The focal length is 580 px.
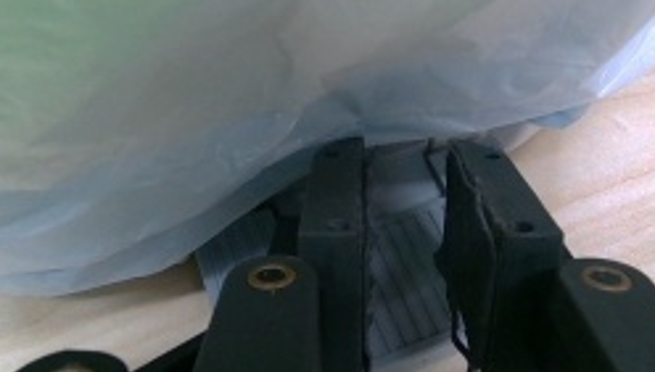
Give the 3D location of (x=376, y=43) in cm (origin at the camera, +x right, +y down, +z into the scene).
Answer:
(0.7, -2.1, 8.5)

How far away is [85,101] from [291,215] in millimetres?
43

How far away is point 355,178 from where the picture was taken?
0.09 m

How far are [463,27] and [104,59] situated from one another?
0.05m

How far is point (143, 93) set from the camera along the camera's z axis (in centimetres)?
8.2

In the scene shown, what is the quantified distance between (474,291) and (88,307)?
2.76 inches

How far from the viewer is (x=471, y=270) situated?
3.27 inches

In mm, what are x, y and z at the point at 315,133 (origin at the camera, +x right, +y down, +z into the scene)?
(-2, -9, 98)

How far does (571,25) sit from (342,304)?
0.06 metres

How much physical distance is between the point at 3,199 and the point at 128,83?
29 mm

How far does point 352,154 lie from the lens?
95 mm

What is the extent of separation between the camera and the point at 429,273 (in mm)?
104

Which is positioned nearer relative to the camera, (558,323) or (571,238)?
(558,323)

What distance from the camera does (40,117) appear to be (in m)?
0.08

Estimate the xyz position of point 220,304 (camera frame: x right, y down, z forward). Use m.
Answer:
(-0.012, 0.013, 0.065)

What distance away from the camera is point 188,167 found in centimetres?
9.5

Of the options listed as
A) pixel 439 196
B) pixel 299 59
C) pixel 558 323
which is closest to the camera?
pixel 558 323

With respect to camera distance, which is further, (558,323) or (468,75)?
(468,75)

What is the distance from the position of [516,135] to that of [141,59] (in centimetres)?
8.5

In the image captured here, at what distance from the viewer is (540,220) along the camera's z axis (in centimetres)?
7.4

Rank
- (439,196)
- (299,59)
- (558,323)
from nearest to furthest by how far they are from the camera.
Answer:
(558,323) → (299,59) → (439,196)

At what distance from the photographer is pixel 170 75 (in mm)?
81

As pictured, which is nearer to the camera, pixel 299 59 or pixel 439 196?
pixel 299 59
